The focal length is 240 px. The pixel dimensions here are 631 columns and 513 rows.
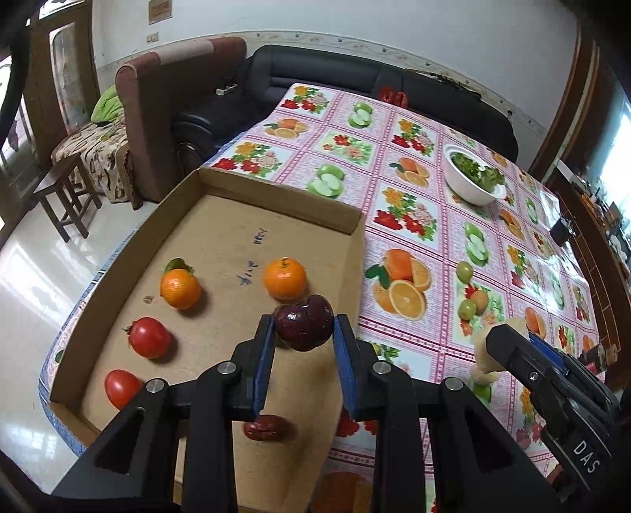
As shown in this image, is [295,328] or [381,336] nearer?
[295,328]

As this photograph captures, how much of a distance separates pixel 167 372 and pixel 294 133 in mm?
416

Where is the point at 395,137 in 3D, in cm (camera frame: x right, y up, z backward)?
(19.0, 25.1, -43.1)

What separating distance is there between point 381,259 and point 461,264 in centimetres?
10.8

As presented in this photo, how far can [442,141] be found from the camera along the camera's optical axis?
432 mm

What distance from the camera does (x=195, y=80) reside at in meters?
1.000

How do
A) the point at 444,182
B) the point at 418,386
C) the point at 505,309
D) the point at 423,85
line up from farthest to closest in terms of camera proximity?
the point at 423,85 > the point at 444,182 > the point at 505,309 > the point at 418,386

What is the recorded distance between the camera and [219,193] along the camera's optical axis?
0.279 meters

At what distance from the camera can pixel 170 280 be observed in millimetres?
170

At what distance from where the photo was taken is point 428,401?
6.4 centimetres

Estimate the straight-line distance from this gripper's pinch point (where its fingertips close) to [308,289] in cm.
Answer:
9.4

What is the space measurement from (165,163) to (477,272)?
1482 millimetres

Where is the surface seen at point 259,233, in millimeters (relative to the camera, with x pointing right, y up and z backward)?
(-47, 27, -255)

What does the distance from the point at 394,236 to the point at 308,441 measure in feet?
0.801

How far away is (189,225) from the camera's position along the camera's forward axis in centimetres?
24.8

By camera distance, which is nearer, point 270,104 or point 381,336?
point 381,336

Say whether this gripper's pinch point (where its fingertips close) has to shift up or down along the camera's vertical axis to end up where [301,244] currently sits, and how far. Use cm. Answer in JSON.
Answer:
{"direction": "up", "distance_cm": 5.0}

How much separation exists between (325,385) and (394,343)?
0.080 m

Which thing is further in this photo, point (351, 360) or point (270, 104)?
point (270, 104)

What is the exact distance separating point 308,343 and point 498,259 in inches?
13.88

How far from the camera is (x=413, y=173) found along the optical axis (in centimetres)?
38.4

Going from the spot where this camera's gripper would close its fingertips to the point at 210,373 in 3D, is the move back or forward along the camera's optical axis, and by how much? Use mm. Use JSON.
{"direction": "back", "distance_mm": 56}

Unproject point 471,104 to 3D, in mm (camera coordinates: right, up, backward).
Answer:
(1035, 952, -1000)

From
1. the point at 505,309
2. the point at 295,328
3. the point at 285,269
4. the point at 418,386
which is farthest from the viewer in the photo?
the point at 505,309

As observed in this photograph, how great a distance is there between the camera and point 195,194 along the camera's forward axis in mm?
267

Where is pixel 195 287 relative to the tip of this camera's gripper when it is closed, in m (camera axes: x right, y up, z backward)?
(-0.087, 0.012, -0.050)

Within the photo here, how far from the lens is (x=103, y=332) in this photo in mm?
155
